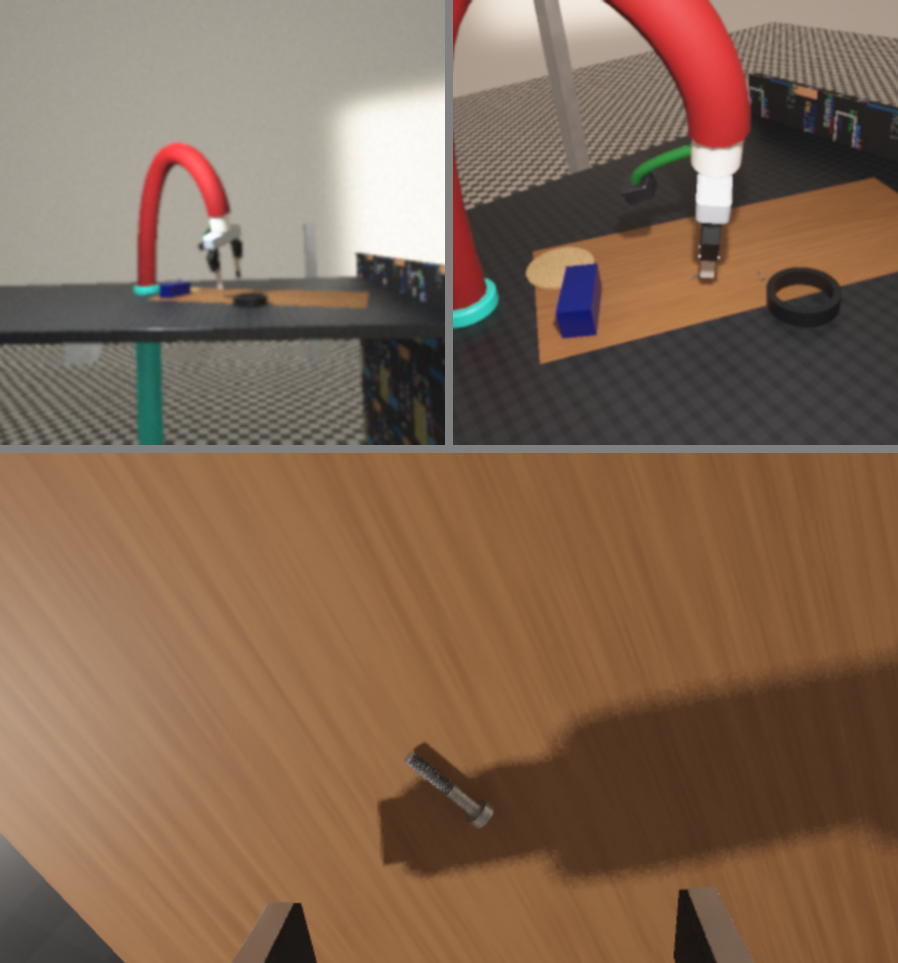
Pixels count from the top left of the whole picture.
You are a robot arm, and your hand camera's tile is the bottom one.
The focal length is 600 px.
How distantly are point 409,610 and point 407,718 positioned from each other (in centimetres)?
2.7

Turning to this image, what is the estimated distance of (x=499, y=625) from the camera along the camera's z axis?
0.499 ft

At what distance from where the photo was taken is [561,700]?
16.0 cm

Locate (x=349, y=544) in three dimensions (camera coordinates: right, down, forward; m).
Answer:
(-0.022, -0.037, 0.141)

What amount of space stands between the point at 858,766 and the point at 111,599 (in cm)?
21.7

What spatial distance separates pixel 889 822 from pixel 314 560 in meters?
0.204

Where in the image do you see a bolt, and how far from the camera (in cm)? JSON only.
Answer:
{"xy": [452, 792], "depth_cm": 15.5}

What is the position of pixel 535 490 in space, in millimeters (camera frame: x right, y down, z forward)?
(21, -52, 146)

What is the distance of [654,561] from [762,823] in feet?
0.307

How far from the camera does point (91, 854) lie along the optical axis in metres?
0.148

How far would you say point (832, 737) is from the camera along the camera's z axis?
0.180 m

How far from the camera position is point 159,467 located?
0.131m

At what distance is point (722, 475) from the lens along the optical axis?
6.02 inches

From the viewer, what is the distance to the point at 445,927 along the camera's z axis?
0.171 metres

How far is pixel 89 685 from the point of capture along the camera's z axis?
0.457 ft
